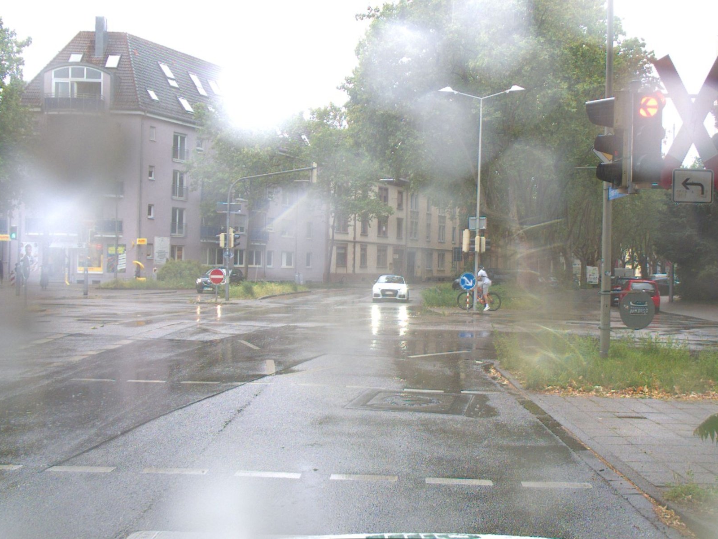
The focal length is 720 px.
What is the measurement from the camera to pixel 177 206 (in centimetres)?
5633

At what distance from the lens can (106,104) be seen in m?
53.2

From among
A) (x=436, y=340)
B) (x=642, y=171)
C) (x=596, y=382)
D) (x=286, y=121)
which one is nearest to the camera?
(x=642, y=171)

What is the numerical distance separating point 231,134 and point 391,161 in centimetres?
1458

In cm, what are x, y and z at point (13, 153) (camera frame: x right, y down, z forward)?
(-1762, -561, 3758)

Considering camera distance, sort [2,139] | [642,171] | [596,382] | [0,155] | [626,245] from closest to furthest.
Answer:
[642,171] < [626,245] < [596,382] < [0,155] < [2,139]

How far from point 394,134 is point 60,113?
97.4 feet

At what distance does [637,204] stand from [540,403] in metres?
2.55

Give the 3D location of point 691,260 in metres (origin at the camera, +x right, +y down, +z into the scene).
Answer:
(19.04, -0.48, 40.87)

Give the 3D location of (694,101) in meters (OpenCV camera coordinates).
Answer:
(3.25, -1.55, 6.90)

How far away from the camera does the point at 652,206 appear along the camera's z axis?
23.3ft

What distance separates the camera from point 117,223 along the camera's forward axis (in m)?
53.2

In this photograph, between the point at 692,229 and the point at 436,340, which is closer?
the point at 436,340

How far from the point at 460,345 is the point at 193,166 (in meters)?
31.5

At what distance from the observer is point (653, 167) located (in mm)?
6740

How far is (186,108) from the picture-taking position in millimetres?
58455

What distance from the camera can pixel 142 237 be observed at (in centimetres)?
5365

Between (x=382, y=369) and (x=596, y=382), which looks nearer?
(x=596, y=382)

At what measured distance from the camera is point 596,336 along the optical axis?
11.8 meters

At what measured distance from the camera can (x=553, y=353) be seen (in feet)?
35.0

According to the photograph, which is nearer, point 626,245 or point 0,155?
point 626,245

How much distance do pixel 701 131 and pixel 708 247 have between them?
35168mm

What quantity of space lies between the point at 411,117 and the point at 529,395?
26293 millimetres
